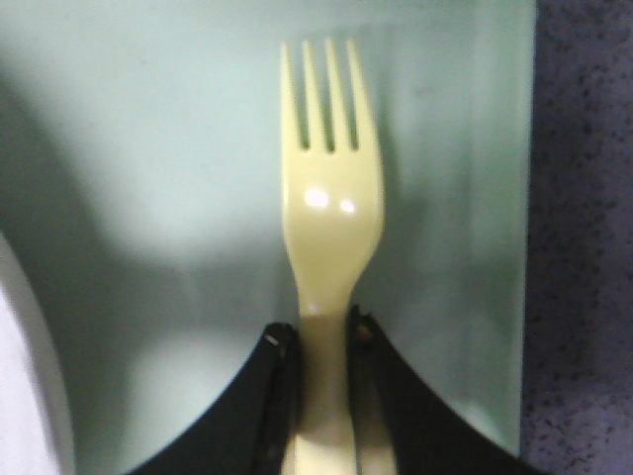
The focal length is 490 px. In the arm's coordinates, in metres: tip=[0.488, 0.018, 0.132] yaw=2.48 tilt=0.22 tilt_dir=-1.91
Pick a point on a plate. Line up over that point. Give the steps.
Plate: pixel (141, 217)
Going straight down, the gripper lands at: (325, 359)
Error right in the image ≈ -0.046 m
Error up in the image ≈ 0.034 m
Image right, in the arm's axes = (cos(yaw), sin(yaw)) = (cos(2.48), sin(2.48)) = (-0.789, 0.614)
Image up, in the arm's axes = (-sin(yaw), cos(yaw)) = (-0.614, -0.789)
Move = error right * image right + error up * image up = -0.046 * (-0.789, 0.614) + 0.034 * (-0.614, -0.789) = (0.015, -0.055) m
Target = tip + move = (0.488, 0.018) + (0.015, -0.055) = (0.503, -0.037) m
Length of the move = sqrt(0.015^2 + (-0.055)^2) = 0.057 m
Lined up before moving (within 0.02 m)? 0.057 >= 0.02, so no
